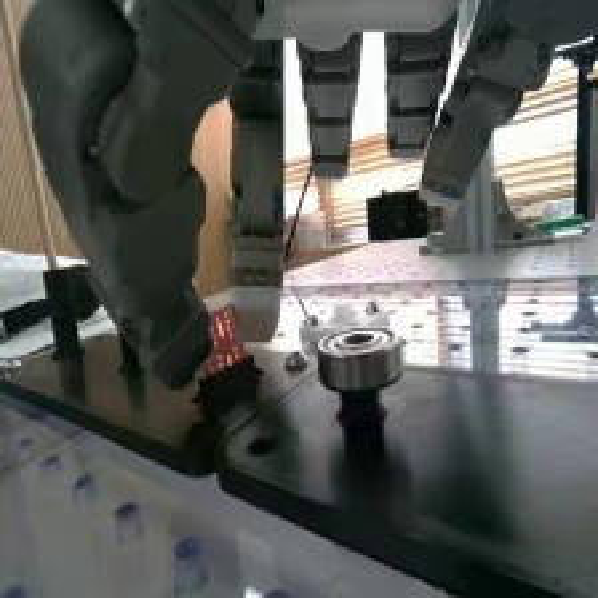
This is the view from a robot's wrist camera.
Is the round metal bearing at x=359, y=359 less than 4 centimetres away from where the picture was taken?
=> no
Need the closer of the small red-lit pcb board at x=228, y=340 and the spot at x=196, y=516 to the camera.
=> the spot at x=196, y=516
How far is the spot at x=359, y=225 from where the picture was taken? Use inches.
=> 116.2 inches
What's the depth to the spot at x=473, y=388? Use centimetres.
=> 11.0 centimetres
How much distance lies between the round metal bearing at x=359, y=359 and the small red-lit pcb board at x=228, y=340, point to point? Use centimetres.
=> 6.6 centimetres
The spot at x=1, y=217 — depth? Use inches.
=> 79.3 inches
